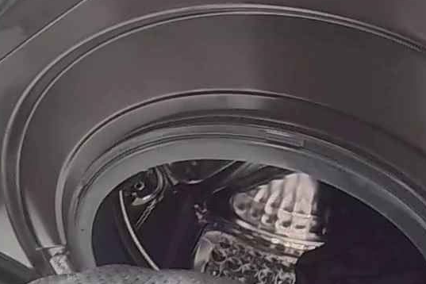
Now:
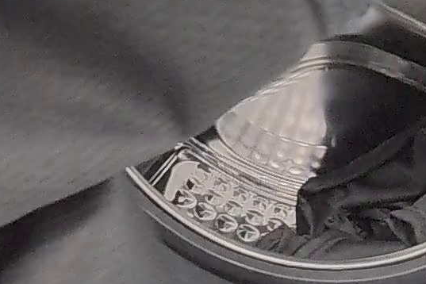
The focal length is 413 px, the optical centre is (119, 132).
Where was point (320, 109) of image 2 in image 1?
[310, 196]
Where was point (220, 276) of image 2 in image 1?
out of view
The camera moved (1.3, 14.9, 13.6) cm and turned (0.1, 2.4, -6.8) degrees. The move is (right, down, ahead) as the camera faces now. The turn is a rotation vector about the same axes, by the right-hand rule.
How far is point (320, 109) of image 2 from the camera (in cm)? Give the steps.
Match in image 1: (310, 196)
Lens distortion: too large to triangulate
Estimated depth ≈ 43.2 cm
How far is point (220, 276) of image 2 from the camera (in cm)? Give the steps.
Match in image 1: out of view, so can't triangulate
Estimated depth ≈ 28.1 cm
